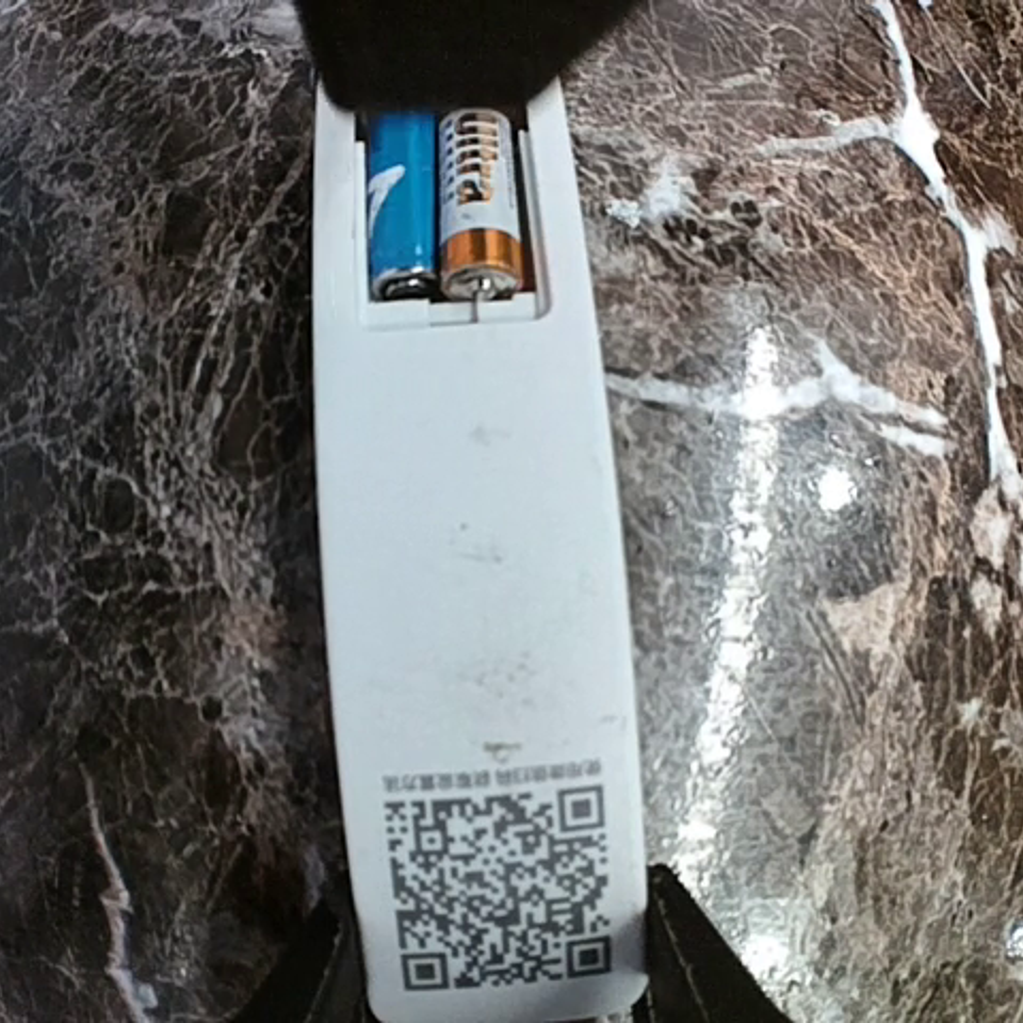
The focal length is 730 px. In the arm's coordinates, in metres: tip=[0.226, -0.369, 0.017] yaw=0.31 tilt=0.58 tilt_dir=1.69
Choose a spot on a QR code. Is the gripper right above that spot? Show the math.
QR code: at (499, 874)
Going straight down, the gripper lands at: (506, 902)
Gap right in the picture: about -0.002 m
Gap up in the picture: about 0.010 m
Picture right, in the arm's axes = (cos(yaw), sin(yaw)) = (cos(0.31), sin(0.31)) = (0.952, 0.305)
Picture up, in the arm's axes = (-sin(yaw), cos(yaw)) = (-0.305, 0.952)
Move = gap right * picture right + gap up * picture up = -0.002 * (0.952, 0.305) + 0.010 * (-0.305, 0.952) = (-0.005, 0.009) m
Goal = tip + move = (0.226, -0.369) + (-0.005, 0.009) = (0.221, -0.360) m
Distance to move = sqrt((-0.005)^2 + 0.009^2) = 0.010 m
Lined up (within 0.02 m)? 0.010 < 0.02, so yes
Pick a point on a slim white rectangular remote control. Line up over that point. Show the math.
Slim white rectangular remote control: at (467, 463)
Going straight down, the gripper lands at: (506, 902)
Gap right in the picture: about -0.005 m
Gap up in the picture: about 0.057 m
Picture right, in the arm's axes = (cos(yaw), sin(yaw)) = (cos(0.31), sin(0.31)) = (0.952, 0.305)
Picture up, in the arm's axes = (-sin(yaw), cos(yaw)) = (-0.305, 0.952)
Move = gap right * picture right + gap up * picture up = -0.005 * (0.952, 0.305) + 0.057 * (-0.305, 0.952) = (-0.022, 0.053) m
Goal = tip + move = (0.226, -0.369) + (-0.022, 0.053) = (0.204, -0.316) m
Distance to move = sqrt((-0.022)^2 + 0.053^2) = 0.057 m
Lined up already (within 0.02 m)? 0.057 >= 0.02, so no
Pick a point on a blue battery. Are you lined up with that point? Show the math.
Blue battery: at (401, 186)
Going straight down, the gripper lands at: (506, 902)
Gap right in the picture: about -0.013 m
Gap up in the picture: about 0.096 m
Picture right, in the arm's axes = (cos(yaw), sin(yaw)) = (cos(0.31), sin(0.31)) = (0.952, 0.305)
Picture up, in the arm's axes = (-sin(yaw), cos(yaw)) = (-0.305, 0.952)
Move = gap right * picture right + gap up * picture up = -0.013 * (0.952, 0.305) + 0.096 * (-0.305, 0.952) = (-0.042, 0.087) m
Goal = tip + move = (0.226, -0.369) + (-0.042, 0.087) = (0.184, -0.282) m
Distance to move = sqrt((-0.042)^2 + 0.087^2) = 0.097 m
Lined up (within 0.02 m)? 0.097 >= 0.02, so no
